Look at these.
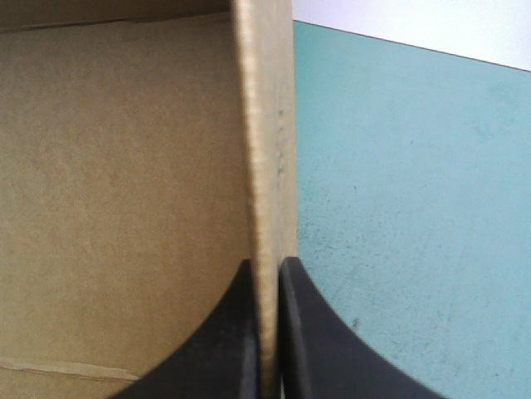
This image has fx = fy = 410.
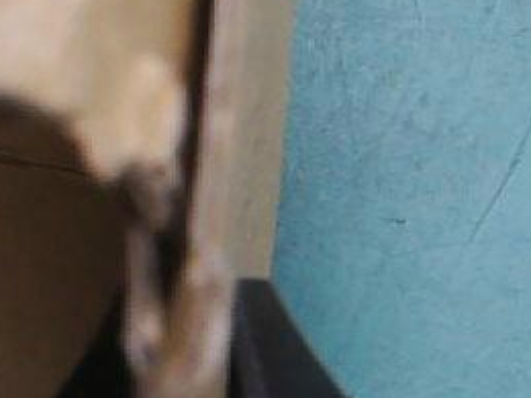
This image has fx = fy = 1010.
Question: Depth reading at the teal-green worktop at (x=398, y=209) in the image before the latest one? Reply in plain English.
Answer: Estimated at 452 millimetres.

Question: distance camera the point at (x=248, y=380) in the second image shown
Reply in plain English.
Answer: Roughly 97 millimetres.

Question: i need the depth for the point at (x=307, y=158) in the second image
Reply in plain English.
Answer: Around 293 millimetres.

